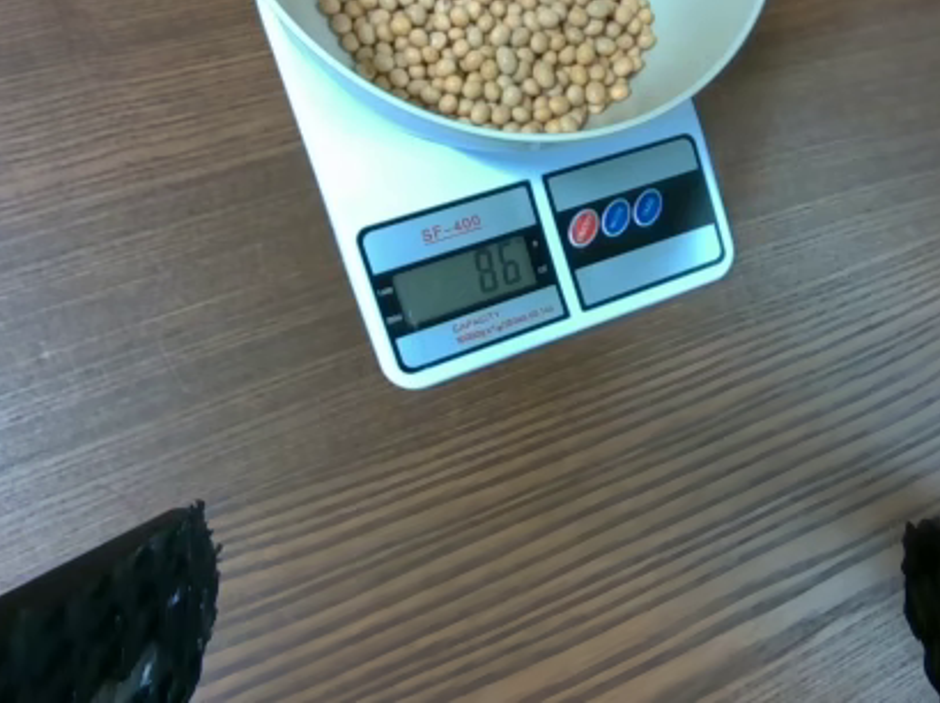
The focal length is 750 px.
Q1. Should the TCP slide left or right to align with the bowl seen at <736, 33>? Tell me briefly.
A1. Hmm, right.

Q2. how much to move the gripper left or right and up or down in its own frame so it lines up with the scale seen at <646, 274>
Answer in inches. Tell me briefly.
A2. Go 1.1 in to the right and 2.2 in down.

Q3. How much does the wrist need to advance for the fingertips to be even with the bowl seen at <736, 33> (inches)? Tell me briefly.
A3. Still 6.7 in.

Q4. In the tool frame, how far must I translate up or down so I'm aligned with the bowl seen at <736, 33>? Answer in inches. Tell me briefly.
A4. It's 1.7 in up.

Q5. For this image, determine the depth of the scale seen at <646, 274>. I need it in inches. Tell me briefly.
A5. About 12.0 in.

